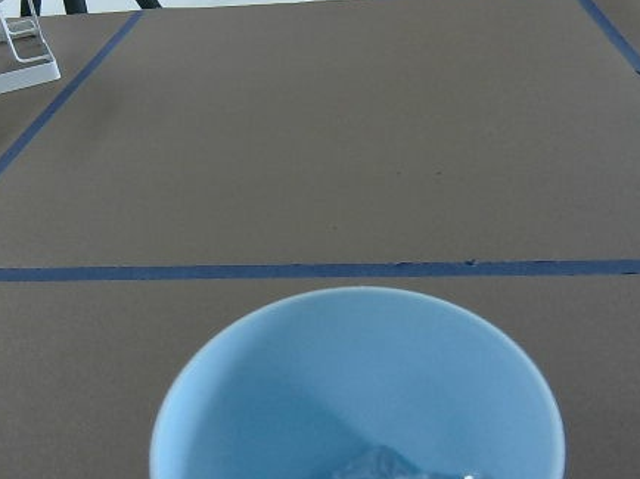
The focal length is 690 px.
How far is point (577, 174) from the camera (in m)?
0.358
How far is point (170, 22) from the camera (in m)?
0.617
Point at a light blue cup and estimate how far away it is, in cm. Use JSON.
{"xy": [329, 375], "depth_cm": 17.0}
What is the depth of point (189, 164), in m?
0.399
